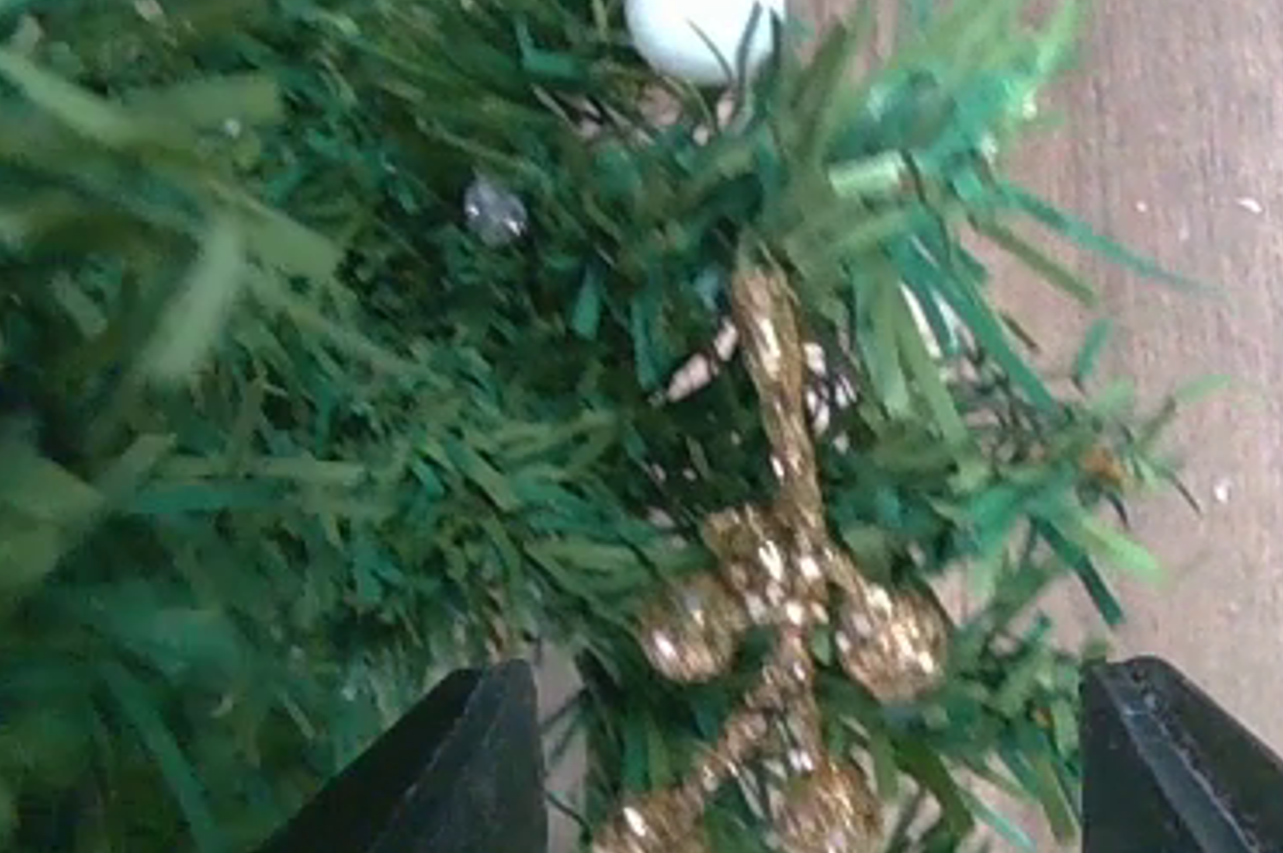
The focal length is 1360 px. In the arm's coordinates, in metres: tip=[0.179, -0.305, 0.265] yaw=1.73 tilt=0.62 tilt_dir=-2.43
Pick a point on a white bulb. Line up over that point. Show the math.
White bulb: pixel (705, 1)
Spot straight below the gripper: (1171, 465)
Gap right in the picture ≈ -0.019 m
Gap up in the picture ≈ 0.061 m
Picture right, in the arm's axes = (cos(yaw), sin(yaw)) = (cos(1.73), sin(1.73)) = (-0.159, 0.987)
Picture up, in the arm's axes = (-sin(yaw), cos(yaw)) = (-0.987, -0.159)
Move = gap right · picture right + gap up · picture up = -0.019 · (-0.159, 0.987) + 0.061 · (-0.987, -0.159) = (-0.057, -0.028) m
Goal = tip + move = (0.179, -0.305) + (-0.057, -0.028) = (0.122, -0.333) m
Distance to move = √((-0.057)² + (-0.028)²) = 0.064 m
Lined up already (within 0.02 m)? 0.064 ≥ 0.02, so no
